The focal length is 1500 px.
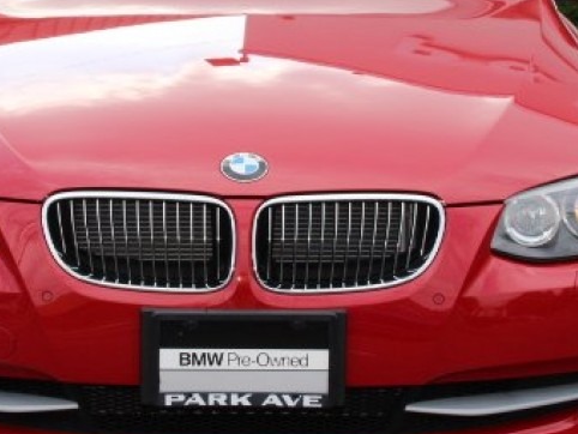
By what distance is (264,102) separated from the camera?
3.11m

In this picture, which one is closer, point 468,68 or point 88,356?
point 88,356

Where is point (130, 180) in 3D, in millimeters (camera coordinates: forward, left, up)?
(2858, 305, 70)

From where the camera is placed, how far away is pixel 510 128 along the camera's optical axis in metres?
3.08

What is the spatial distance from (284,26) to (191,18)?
0.25 metres

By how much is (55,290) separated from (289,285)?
0.44m

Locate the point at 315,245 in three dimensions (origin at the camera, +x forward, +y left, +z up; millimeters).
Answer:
(2854, -51, -53)

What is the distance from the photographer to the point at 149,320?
278cm

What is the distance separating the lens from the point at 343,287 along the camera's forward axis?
113 inches

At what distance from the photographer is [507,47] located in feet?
11.6

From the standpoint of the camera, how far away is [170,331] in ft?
9.16

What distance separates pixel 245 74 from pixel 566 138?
0.70m

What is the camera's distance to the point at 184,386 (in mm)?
2804

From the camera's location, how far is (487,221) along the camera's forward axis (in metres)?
2.90

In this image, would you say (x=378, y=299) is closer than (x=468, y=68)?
Yes

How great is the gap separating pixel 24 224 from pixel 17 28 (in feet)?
3.03

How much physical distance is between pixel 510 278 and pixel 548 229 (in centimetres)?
15

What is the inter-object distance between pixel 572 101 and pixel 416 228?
0.58 m

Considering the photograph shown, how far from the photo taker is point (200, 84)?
10.4 ft

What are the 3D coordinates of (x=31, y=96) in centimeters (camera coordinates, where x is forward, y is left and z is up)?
(315, 55, 26)
